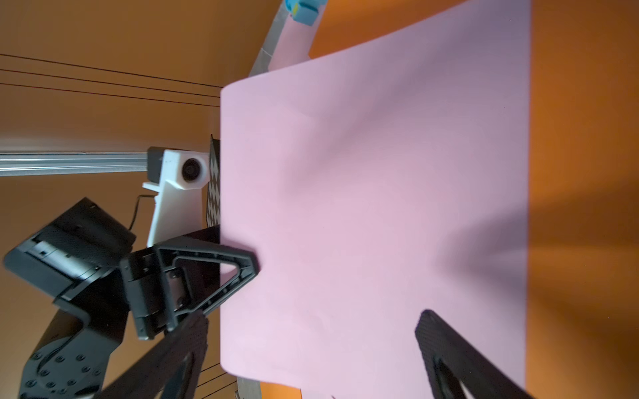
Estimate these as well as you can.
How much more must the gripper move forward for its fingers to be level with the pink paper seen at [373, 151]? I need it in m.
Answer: 0.064 m
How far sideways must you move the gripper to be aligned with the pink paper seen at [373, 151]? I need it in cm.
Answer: 3.4 cm to the right
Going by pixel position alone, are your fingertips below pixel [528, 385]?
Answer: no
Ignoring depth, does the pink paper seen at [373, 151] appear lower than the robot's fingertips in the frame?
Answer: no
